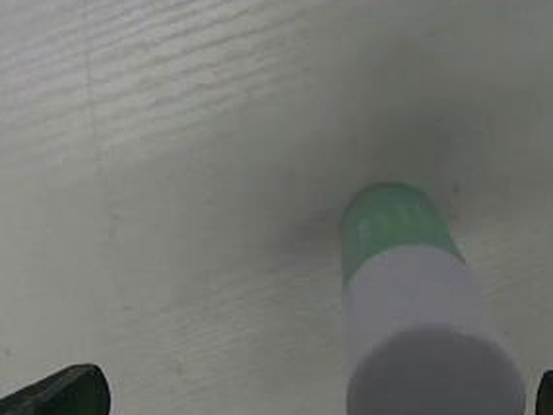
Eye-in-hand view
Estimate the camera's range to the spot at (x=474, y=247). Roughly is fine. 23 centimeters
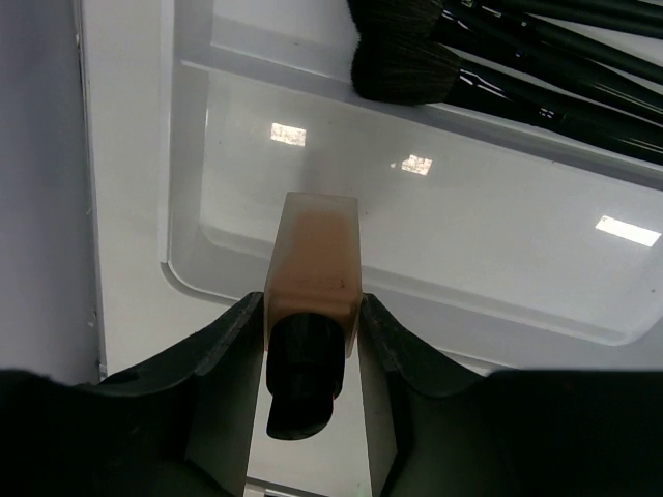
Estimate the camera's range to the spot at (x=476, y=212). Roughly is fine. 20 centimeters
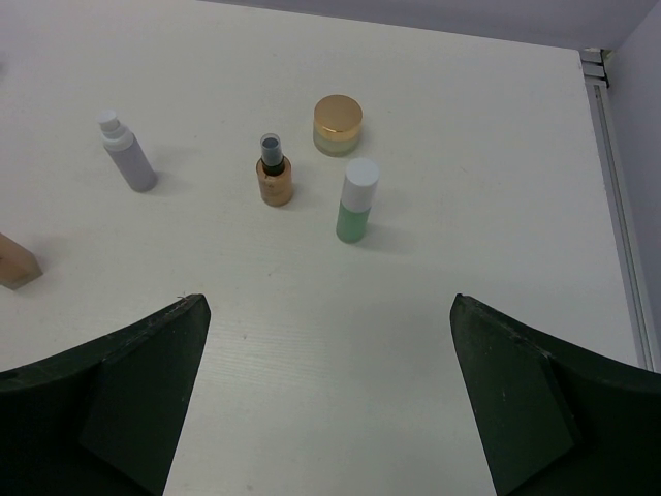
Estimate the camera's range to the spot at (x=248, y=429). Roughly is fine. 37 centimeters
